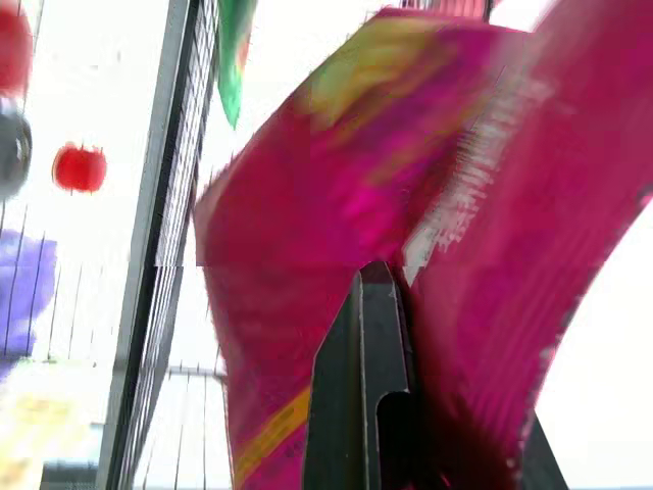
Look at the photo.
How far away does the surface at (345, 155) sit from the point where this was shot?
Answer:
12.2 cm.
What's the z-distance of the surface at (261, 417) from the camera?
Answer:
11.3 cm.
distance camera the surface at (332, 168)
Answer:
12.4 cm.
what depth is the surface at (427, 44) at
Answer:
11.6 cm.
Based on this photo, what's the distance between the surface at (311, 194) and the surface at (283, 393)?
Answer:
6.0 cm.
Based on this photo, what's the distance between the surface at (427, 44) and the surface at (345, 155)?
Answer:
4.0 cm.
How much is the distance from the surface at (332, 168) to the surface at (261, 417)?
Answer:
7.6 cm.
